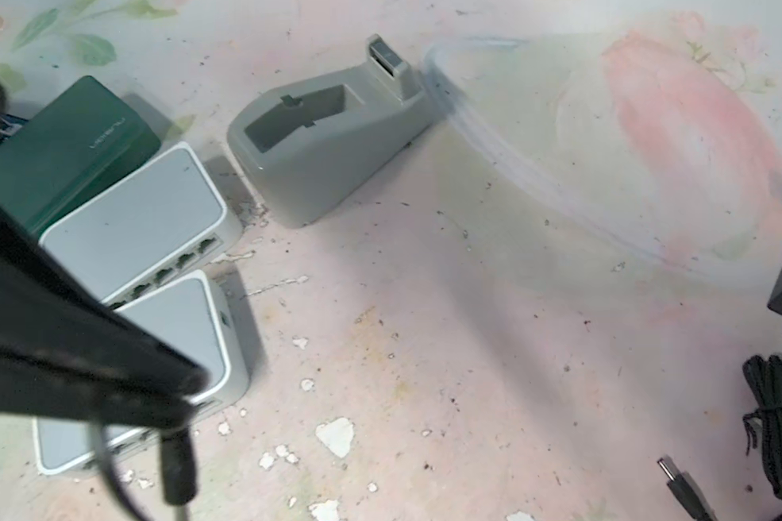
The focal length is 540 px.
Question: Gust hitting the plug on its centre-facing side: would it move right or left in the photo?
Answer: Left

Question: In top-left-origin pixel coordinates, is the y of the plug minus the y of the grey dispenser negative or positive?
Answer: Positive

Question: Which vertical line of a 3x3 composition grid lies closer to the plug: right or left?
Answer: Left

